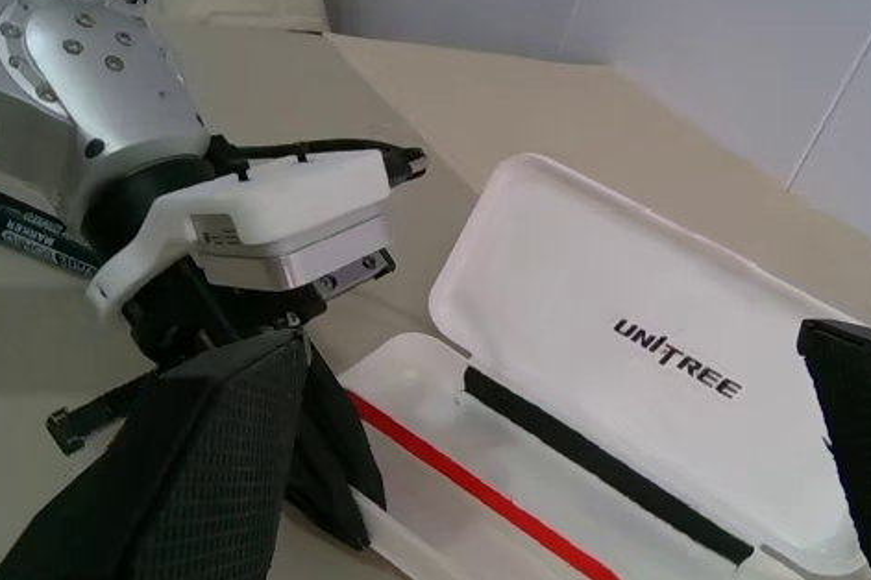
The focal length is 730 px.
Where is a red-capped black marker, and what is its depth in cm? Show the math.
Location: (21, 222)
Edge pixels: (21, 252), (40, 210)
Size in the image = sqrt((40 - 21)**2 + (252 - 210)**2) = 46 px
Actual size ~ 2.1 cm
Depth = focal length * actual size / size in the image = 730 * 2.1 / 46 = 33.3 cm
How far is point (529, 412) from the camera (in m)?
0.318
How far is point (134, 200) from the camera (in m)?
0.230
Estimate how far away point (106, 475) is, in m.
0.065
